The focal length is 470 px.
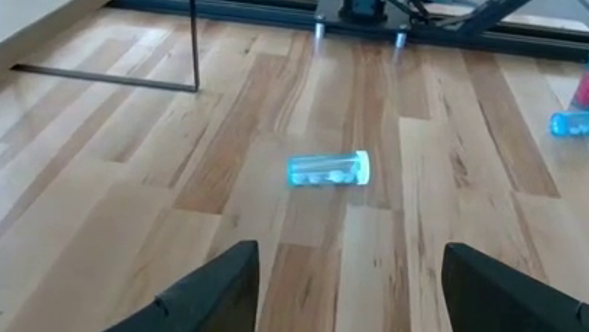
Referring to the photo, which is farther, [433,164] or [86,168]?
[433,164]

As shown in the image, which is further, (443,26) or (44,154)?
(443,26)

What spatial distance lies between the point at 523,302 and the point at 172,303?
56 mm

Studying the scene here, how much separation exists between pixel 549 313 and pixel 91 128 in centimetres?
41.6

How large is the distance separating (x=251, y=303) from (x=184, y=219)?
0.817 ft

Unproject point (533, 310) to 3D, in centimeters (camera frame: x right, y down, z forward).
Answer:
(3.7, 2.2, 6.9)

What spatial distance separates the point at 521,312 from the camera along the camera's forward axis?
0.236ft

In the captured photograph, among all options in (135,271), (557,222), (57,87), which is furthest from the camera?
(57,87)

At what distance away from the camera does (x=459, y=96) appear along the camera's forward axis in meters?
0.509

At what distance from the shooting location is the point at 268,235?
325mm

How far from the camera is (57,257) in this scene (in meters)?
0.300

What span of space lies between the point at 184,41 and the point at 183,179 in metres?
0.275

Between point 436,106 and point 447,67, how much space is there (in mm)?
111

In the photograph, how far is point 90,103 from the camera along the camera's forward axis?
45.4 centimetres

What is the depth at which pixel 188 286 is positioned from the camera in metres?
0.079

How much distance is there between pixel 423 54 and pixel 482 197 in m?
0.284

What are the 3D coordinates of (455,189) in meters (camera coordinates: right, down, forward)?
(0.131, 0.019, 0.376)

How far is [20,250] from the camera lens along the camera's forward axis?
11.97 inches

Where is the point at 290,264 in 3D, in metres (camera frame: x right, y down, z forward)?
(-0.002, 0.064, 0.305)

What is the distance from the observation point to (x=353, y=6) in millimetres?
619

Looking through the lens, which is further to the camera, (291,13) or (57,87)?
(291,13)

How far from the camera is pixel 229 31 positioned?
2.039ft

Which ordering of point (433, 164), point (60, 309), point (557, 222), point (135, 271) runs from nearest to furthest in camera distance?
point (60, 309)
point (135, 271)
point (557, 222)
point (433, 164)
